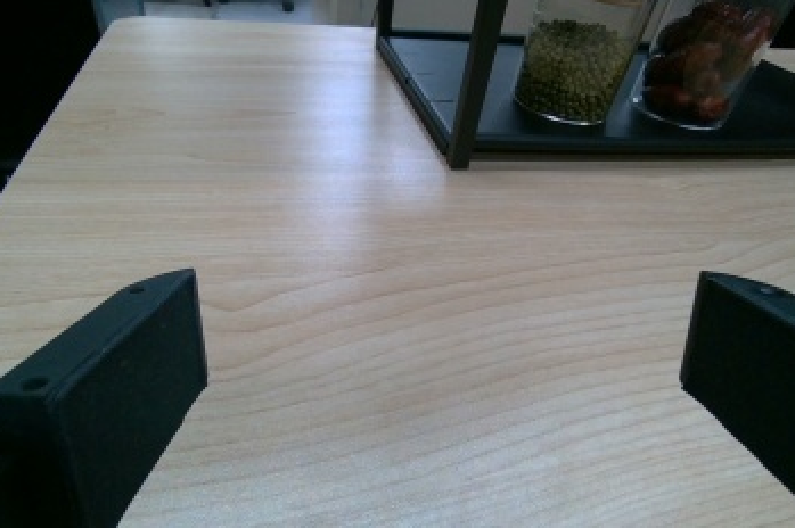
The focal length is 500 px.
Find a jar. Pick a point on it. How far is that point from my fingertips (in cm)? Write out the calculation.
Where the fingertips would meet: pixel (438, 287), depth ≈ 11.4 cm
Jar: pixel (593, 14), depth ≈ 27.1 cm
Ahead = object depth - fingertip depth = 27.1 - 11.4 = 15.7 cm
Right of the fingertips ≈ 9.9 cm
Down from the fingertips ≈ -14.0 cm
Distance = √(ahead² + right² + down²) = √(15.7² + 9.9² + (-14.0)²) = 23.2 cm
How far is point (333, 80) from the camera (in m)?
0.342
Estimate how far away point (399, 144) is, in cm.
27.7
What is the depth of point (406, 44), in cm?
39.0
